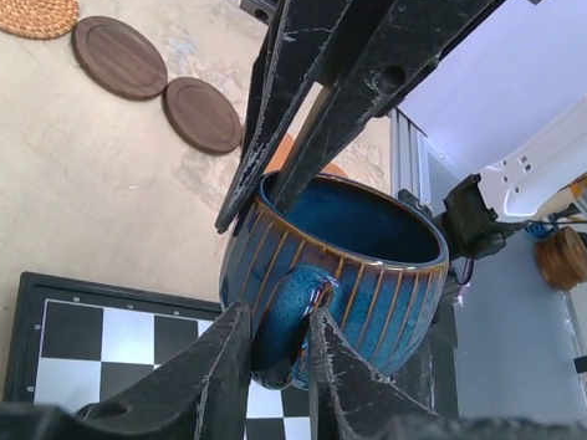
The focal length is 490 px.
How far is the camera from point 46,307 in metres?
0.295

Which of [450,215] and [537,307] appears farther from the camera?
[537,307]

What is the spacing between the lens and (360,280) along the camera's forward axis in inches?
6.11

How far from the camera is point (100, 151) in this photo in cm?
39.8

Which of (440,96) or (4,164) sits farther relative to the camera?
(440,96)

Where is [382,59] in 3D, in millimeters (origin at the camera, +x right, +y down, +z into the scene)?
(27, -49, 148)

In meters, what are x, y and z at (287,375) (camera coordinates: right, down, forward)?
(-0.002, 0.045, 0.140)

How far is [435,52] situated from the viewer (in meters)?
0.144

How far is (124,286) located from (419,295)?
0.835 ft

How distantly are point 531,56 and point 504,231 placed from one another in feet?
1.168

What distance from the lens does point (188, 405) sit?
75mm

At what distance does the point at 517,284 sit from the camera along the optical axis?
33.76 inches

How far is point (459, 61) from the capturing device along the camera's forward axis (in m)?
0.768

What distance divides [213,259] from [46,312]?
0.156 m

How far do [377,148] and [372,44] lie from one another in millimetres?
606

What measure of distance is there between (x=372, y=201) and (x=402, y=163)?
569 mm

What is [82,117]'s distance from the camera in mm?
402

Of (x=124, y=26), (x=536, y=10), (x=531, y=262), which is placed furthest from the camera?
(x=531, y=262)

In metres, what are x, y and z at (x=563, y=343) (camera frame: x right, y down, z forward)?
(0.511, 0.233, 0.888)

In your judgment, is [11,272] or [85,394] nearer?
[85,394]

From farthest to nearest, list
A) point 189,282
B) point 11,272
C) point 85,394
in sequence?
1. point 189,282
2. point 11,272
3. point 85,394

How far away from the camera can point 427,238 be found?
200 millimetres

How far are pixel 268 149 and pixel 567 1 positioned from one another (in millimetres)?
708
